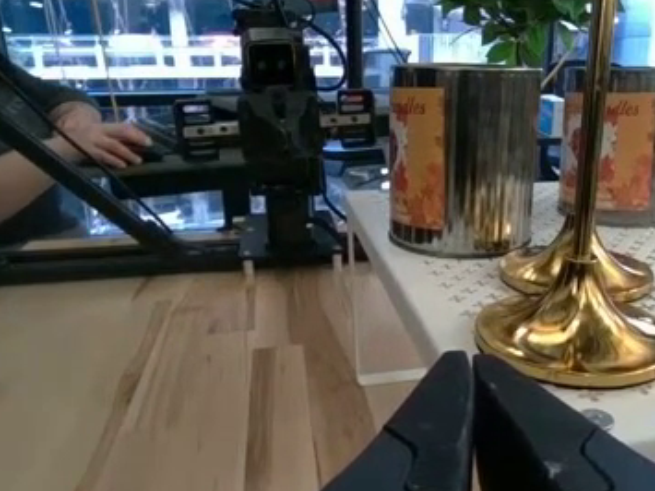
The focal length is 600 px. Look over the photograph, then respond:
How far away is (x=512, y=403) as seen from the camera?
7.8 centimetres

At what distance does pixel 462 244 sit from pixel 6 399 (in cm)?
38.9

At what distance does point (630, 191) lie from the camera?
0.321 metres

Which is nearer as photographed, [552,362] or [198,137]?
[552,362]

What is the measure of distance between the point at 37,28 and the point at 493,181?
12.108 feet

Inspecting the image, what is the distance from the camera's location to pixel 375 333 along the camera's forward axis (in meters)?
0.564

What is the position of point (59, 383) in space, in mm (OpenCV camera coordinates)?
(-211, 111, 511)

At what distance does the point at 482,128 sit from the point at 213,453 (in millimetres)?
276

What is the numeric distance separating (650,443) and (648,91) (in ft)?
0.765

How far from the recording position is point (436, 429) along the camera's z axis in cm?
7.2

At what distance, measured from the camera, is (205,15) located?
339.7 centimetres

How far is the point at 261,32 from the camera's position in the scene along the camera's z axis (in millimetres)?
584

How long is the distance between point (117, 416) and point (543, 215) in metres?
0.336

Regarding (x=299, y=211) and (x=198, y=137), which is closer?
(x=198, y=137)

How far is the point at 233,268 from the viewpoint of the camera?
75.8 centimetres

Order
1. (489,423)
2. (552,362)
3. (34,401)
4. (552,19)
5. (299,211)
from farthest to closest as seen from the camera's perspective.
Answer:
(299,211) > (552,19) > (34,401) > (552,362) > (489,423)

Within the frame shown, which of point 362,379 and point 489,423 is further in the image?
point 362,379

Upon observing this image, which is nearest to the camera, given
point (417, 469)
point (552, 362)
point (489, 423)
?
point (417, 469)

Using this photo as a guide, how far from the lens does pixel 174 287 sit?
709mm

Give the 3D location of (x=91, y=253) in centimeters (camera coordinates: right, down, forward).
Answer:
(-28.5, 1.1, 78.8)

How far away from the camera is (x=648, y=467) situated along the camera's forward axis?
58 millimetres

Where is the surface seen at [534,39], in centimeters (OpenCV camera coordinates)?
(20.4, -20.4, 57.5)
